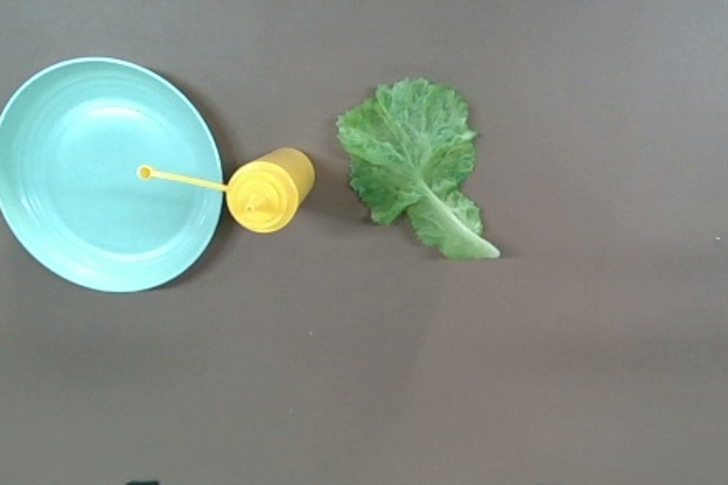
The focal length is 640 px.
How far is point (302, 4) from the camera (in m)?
0.528
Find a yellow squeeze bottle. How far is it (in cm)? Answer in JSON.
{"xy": [270, 188], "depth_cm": 41.5}
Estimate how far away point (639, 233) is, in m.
0.571
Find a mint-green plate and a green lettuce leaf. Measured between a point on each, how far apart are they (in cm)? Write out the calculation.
Mint-green plate: pixel (106, 174), depth ≈ 55.9 cm
Green lettuce leaf: pixel (412, 167), depth ≈ 53.8 cm
Offset across the image ≈ 26.9 cm
Depth offset = 55.9 - 53.8 = 2.1 cm
Straight-line distance = √(offset across the image² + depth offset²) = √(26.9² + 2.1²) = 27.0 cm
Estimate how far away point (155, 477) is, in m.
0.636
